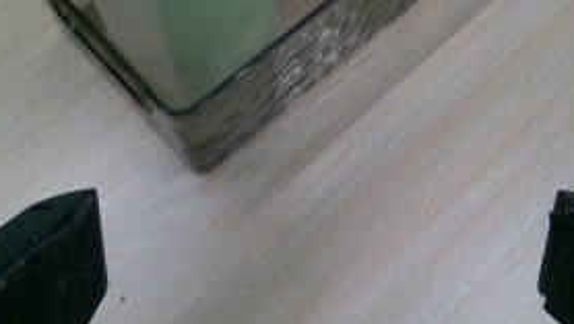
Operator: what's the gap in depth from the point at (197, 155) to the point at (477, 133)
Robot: 0.041 m
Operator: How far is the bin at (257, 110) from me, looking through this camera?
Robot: 0.241 m
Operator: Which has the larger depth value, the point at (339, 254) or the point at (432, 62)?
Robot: the point at (432, 62)
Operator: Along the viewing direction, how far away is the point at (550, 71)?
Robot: 0.294 m
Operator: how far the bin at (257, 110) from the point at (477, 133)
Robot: 0.138 m
